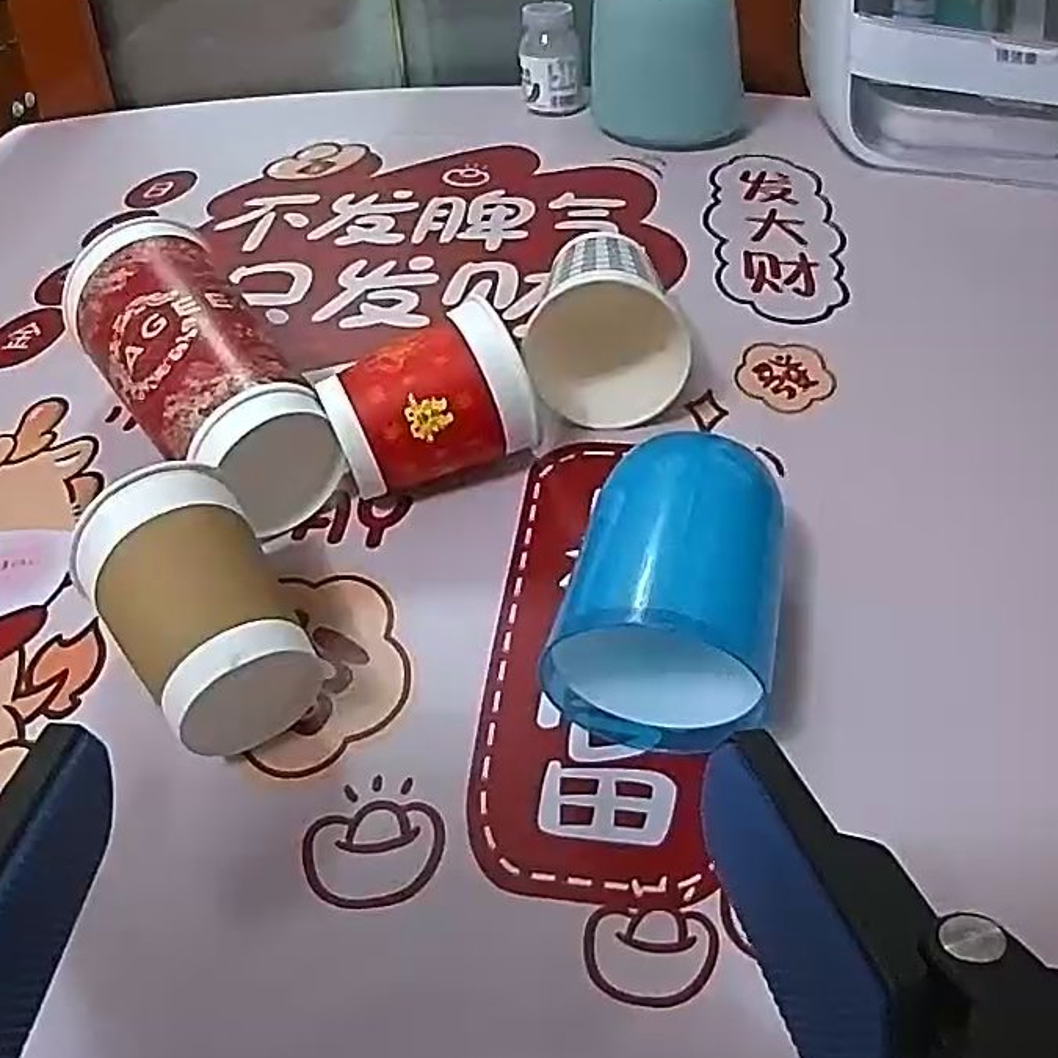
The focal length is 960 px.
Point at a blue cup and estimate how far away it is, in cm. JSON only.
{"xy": [663, 640], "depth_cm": 27.7}
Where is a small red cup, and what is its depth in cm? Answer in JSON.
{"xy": [438, 406], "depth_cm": 37.3}
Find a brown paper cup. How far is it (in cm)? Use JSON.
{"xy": [176, 576], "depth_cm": 30.5}
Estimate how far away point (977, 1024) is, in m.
0.064
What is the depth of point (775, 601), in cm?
28.9
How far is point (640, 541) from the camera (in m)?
0.301
